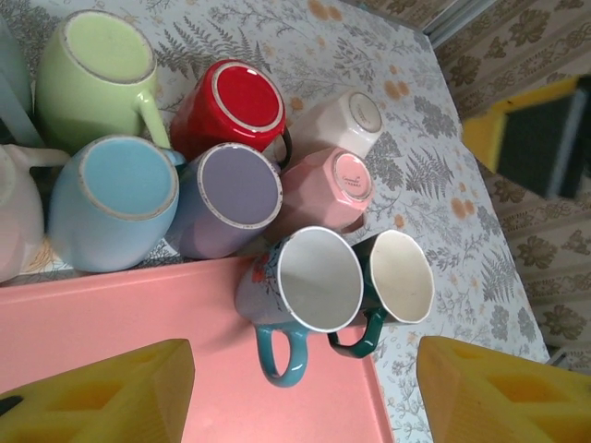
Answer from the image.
the surface at 98,337 depth (from camera):
26.6 cm
the surface at 62,130 depth value:
25.8 cm
the surface at 550,104 range from camera:
19.0 cm
foreground pick, the surface at 404,165 vs the surface at 259,336:
The surface at 259,336
the surface at 249,178 depth estimate:
28.9 cm
depth of the surface at 496,225:
69.7 cm
